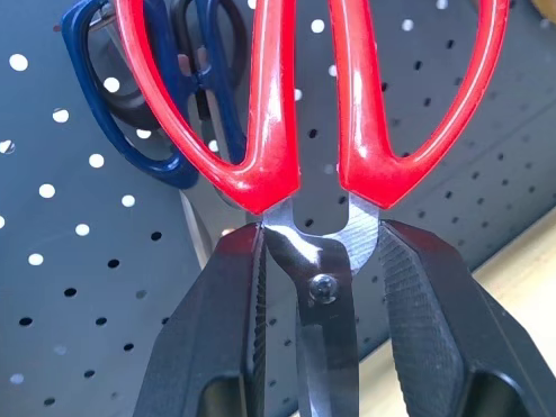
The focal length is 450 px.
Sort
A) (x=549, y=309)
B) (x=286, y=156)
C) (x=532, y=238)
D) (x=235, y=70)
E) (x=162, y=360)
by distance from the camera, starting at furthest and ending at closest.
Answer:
(x=532, y=238) → (x=549, y=309) → (x=235, y=70) → (x=286, y=156) → (x=162, y=360)

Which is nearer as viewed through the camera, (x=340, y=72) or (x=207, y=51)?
(x=340, y=72)

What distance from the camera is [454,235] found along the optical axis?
30.7cm

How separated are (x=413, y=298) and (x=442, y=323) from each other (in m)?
0.013

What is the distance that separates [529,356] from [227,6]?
15.9 centimetres

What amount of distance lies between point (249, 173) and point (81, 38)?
0.093m

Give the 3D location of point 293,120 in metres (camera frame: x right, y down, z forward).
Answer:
(0.003, -0.018, 0.092)

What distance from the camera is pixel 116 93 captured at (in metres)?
0.178

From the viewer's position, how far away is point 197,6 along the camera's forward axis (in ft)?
0.506

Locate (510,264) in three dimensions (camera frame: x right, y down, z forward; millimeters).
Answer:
(172, 42, 325)

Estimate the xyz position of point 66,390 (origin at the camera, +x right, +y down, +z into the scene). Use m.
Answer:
(-0.111, 0.096, 0.236)

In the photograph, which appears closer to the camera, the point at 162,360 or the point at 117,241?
the point at 162,360

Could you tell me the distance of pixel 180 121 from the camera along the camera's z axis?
0.095 m

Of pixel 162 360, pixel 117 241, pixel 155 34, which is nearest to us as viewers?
pixel 162 360

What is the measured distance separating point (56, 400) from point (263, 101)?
0.222 metres

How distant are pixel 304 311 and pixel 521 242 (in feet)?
0.965

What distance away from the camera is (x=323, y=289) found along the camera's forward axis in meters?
0.100

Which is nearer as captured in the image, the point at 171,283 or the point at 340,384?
the point at 340,384

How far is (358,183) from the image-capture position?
0.309 ft

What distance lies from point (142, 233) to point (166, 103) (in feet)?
0.424

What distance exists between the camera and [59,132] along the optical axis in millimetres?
178

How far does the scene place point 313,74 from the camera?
0.684ft

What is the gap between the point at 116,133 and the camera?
0.169m
